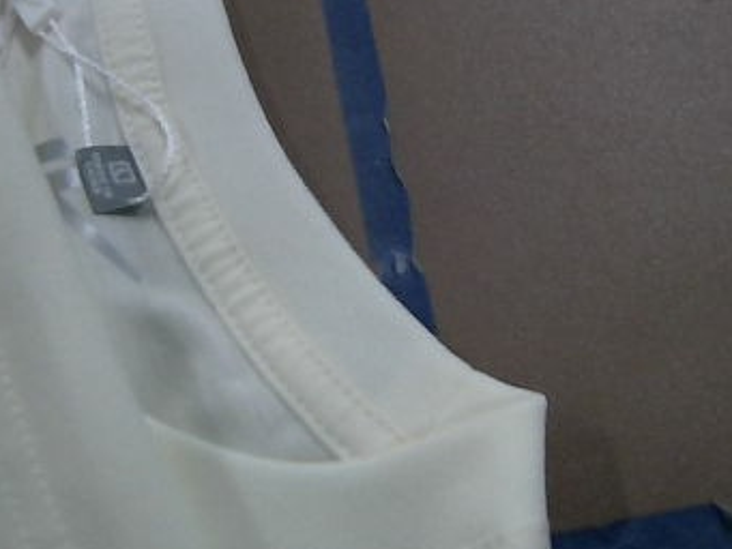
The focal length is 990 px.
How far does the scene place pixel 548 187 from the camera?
0.20 m

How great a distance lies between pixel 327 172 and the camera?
20.5 cm

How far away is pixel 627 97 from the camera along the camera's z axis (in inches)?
8.00

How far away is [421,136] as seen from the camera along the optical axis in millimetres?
205

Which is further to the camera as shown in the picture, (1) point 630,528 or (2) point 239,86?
(2) point 239,86

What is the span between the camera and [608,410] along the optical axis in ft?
0.60

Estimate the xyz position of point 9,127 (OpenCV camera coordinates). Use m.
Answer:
(-0.073, -0.030, 0.207)

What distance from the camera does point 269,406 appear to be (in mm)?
189

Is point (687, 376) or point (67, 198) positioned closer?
point (687, 376)

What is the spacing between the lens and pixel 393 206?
0.659 ft

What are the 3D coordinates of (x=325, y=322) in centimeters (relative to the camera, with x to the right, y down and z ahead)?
(-0.8, 0.9, 19.2)

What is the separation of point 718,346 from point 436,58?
0.273 ft

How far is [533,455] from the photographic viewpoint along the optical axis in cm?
16.9

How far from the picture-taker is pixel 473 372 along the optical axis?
0.606 feet

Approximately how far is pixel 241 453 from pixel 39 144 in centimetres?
8.0

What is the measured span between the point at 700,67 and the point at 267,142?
93 mm

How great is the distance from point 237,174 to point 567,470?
0.09 m

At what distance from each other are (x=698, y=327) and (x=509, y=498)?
0.165 feet

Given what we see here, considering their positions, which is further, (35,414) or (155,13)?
(155,13)

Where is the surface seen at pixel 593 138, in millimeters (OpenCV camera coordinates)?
(47, -28, 201)

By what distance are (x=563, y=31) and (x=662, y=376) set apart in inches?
3.07
